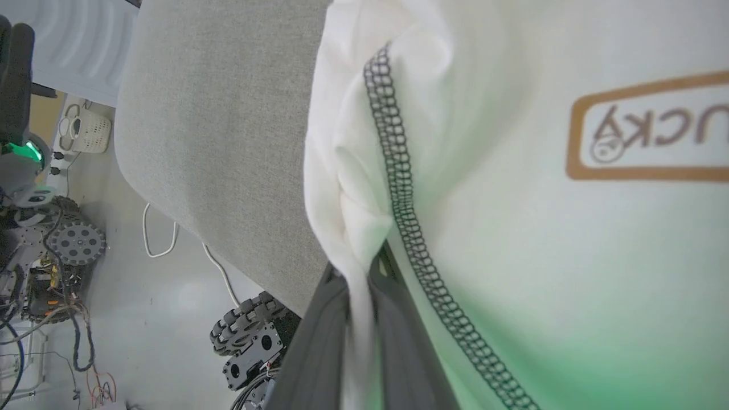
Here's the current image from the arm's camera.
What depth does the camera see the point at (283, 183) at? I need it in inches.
The point at (283, 183) sits about 7.2 inches away.
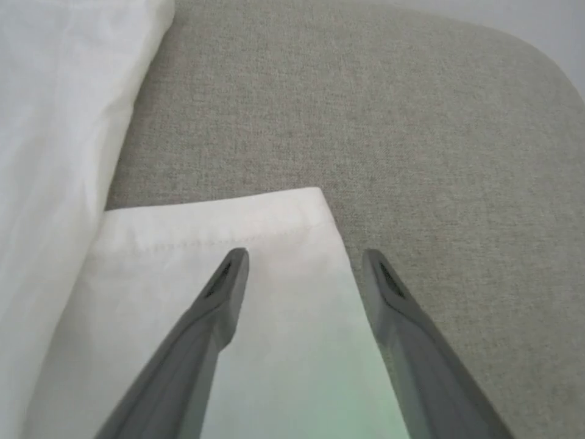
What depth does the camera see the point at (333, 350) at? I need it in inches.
The point at (333, 350) sits about 4.2 inches away.
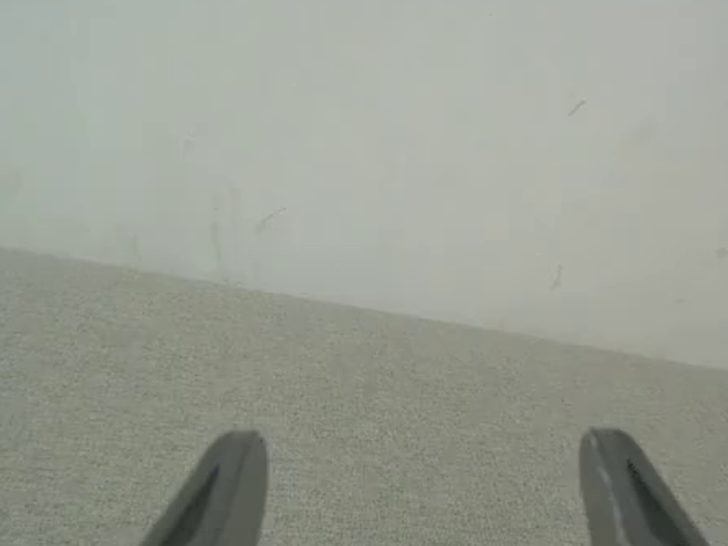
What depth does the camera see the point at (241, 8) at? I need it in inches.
The point at (241, 8) sits about 21.1 inches away.
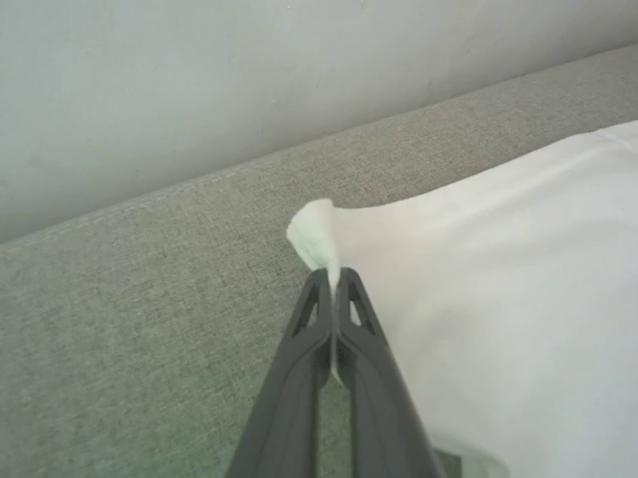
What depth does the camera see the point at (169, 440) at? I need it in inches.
The point at (169, 440) sits about 4.5 inches away.
